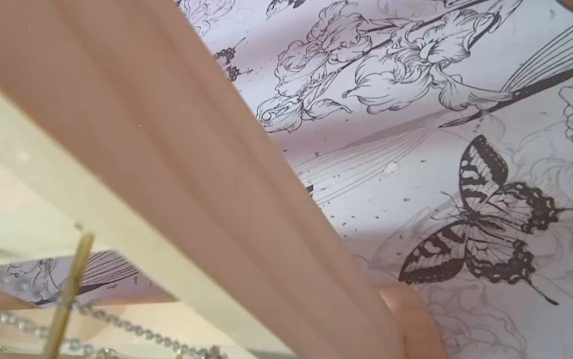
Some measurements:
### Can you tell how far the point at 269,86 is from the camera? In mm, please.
It's roughly 355 mm from the lens.

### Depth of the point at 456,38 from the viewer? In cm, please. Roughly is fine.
Its depth is about 29 cm.

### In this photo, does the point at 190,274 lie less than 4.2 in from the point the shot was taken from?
Yes.

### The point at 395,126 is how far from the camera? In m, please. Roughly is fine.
Roughly 0.28 m.

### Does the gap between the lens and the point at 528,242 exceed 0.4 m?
No.

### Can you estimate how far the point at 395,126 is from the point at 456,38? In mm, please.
It's about 73 mm.

